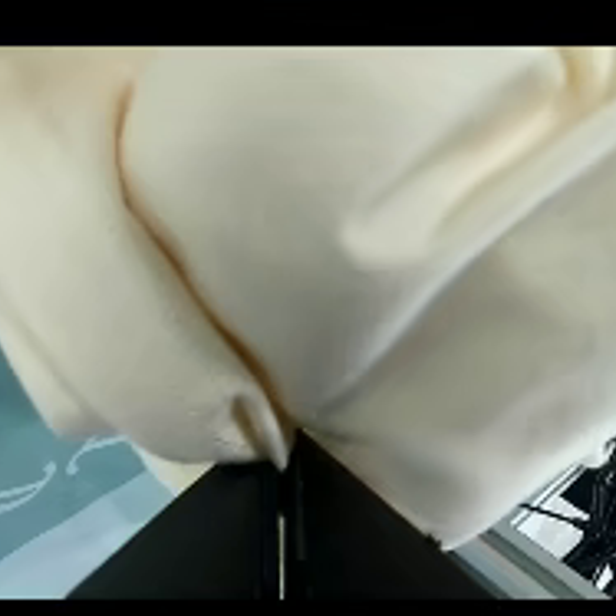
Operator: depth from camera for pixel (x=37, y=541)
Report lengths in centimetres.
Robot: It's about 21.4 cm away.
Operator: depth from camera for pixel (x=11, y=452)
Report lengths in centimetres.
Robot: It's about 19.3 cm away.
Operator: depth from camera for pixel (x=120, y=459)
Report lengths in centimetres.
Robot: It's about 22.2 cm away.
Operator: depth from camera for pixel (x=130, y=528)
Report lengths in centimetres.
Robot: It's about 23.9 cm away.
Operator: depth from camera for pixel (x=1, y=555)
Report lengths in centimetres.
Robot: It's about 20.7 cm away.
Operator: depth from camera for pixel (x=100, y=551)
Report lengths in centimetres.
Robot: It's about 23.5 cm away.
